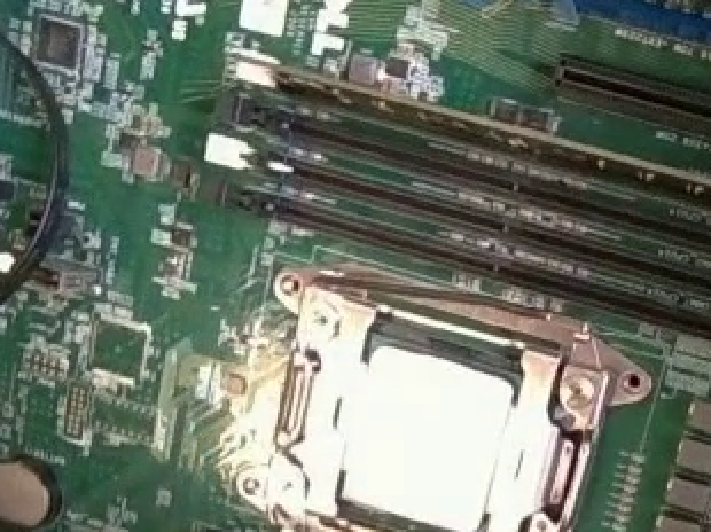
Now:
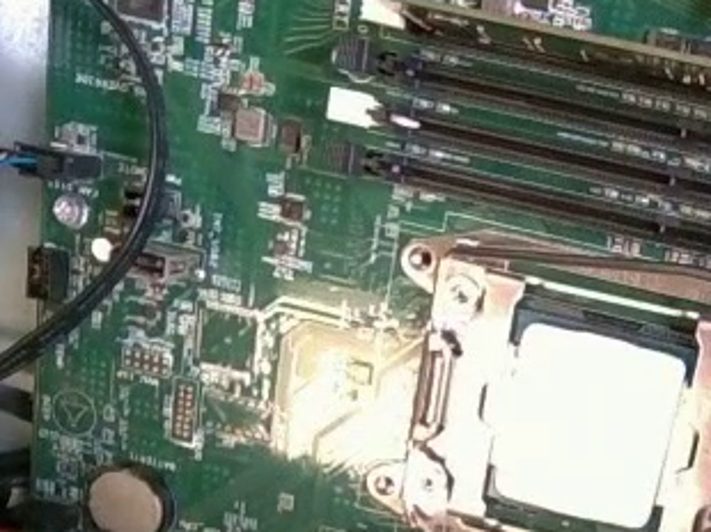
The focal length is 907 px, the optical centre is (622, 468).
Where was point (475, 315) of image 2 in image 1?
[333, 336]
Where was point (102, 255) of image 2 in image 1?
[4, 267]
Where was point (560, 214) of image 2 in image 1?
[411, 252]
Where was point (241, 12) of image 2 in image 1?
[145, 65]
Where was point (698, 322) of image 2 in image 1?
[524, 351]
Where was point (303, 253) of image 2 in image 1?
[189, 276]
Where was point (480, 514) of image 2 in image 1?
[332, 515]
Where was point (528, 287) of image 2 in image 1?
[379, 314]
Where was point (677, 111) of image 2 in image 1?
[514, 168]
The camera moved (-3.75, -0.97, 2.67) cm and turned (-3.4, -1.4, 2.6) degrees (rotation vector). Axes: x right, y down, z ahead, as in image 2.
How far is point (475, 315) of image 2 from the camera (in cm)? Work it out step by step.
In image 1: (333, 336)
Lens distortion: small
Without the rotation = (333, 336) rotated by (3.4, 1.4, -2.6) degrees = (348, 295)
Disparity in x = 348 - 475 = -127 px
Pixels from centre = 348 - 622 = -274 px
Depth = (focal length · move right - pixels from centre · move ahead) / disparity = (907 · (-3.75) - (-274) · 2.67) / (-127) = (-3401.25 - (-731.58)) / (-127) = -2669.67 / (-127) = 21.0 cm
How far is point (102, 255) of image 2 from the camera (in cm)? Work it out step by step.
In image 1: (4, 267)
Lens distortion: too large to triangulate
Estimated depth ≈ 20.7 cm
